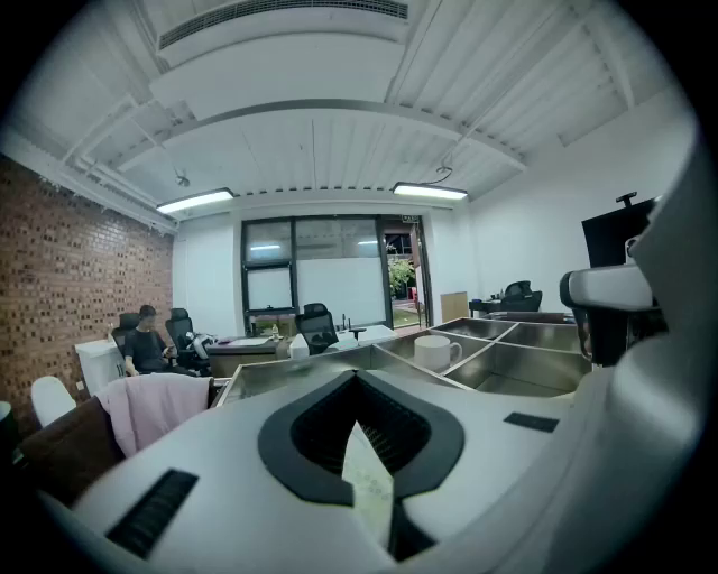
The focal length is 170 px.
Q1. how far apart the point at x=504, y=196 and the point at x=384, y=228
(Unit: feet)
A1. 8.8 feet

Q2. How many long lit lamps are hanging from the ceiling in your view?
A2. Two lamps

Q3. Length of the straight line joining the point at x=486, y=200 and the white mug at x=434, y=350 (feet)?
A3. 14.3 feet

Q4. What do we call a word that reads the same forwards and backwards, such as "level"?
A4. It is called a palindrome.

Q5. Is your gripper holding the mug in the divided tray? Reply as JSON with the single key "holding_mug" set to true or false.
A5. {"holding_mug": false}

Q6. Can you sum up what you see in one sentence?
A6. A wide, fisheye view of an office-like room with a brick wall, desks and black chairs, a seated person, and a metal-walled divided tray in front of me with a mug in it.

